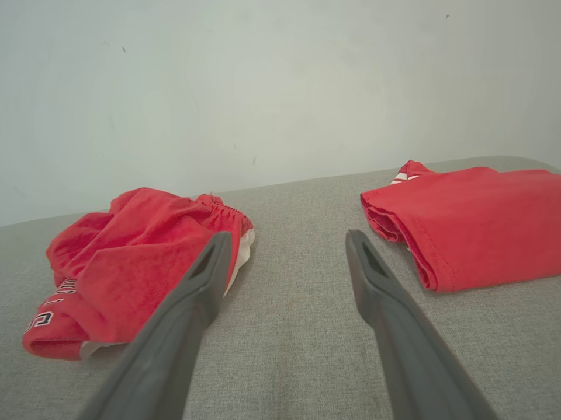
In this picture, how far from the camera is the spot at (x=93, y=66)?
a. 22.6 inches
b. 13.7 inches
a
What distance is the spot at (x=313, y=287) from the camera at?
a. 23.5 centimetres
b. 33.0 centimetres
a
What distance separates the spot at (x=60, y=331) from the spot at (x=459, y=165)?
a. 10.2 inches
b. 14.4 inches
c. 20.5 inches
c
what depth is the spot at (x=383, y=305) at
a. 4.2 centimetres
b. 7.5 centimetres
b
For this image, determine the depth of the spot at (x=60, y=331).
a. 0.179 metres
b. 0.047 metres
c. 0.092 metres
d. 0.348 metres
a
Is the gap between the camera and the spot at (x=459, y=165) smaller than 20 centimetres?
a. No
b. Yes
a
